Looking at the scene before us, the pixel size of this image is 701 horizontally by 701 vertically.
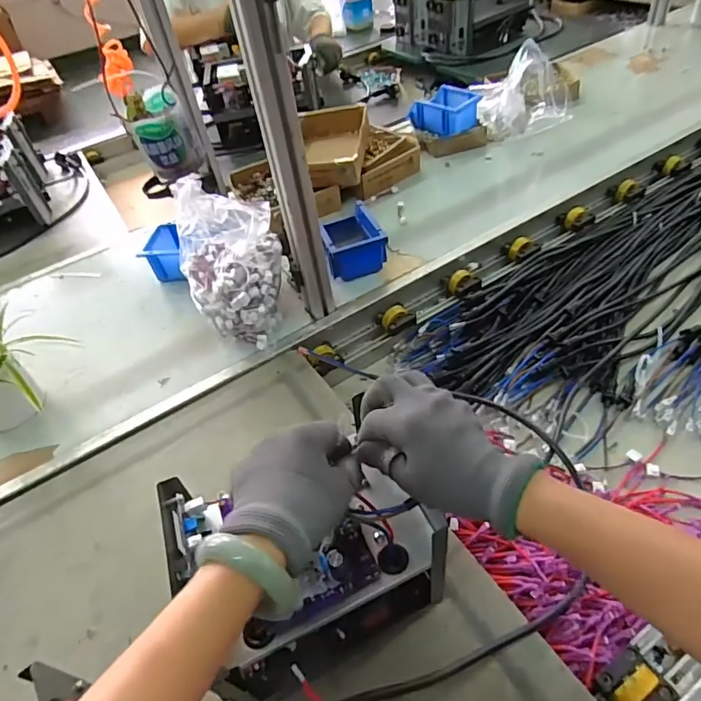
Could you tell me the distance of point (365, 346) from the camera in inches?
33.06

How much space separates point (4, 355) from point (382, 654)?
0.643 m

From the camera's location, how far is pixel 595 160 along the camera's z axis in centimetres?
116.3

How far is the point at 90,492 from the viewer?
2.142 feet

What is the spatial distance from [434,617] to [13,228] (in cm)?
119.1

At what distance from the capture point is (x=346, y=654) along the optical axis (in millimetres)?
487

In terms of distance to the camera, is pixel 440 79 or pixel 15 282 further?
pixel 440 79

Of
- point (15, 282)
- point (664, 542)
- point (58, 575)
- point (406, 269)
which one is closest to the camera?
point (664, 542)

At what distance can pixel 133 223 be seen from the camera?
3.684 feet

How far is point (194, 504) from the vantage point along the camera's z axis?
0.431 metres

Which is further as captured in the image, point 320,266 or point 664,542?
point 320,266

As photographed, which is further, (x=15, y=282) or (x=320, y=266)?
(x=15, y=282)

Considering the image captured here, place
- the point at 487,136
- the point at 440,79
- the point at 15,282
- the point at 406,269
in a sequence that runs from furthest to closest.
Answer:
the point at 440,79 → the point at 487,136 → the point at 15,282 → the point at 406,269

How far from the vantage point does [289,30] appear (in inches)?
64.69

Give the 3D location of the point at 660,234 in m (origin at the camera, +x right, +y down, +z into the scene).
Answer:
(0.590, -0.220, 0.941)

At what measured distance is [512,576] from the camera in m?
0.556

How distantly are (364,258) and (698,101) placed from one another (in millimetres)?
979

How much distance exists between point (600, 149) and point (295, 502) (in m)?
1.210

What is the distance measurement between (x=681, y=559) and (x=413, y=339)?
21.48 inches

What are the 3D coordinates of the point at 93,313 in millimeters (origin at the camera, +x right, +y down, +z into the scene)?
(-476, -69, 912)

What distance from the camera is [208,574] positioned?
0.953 feet

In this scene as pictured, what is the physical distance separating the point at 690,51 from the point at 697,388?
1210 mm

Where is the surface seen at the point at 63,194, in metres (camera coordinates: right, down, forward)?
(-0.737, -0.400, 1.267)
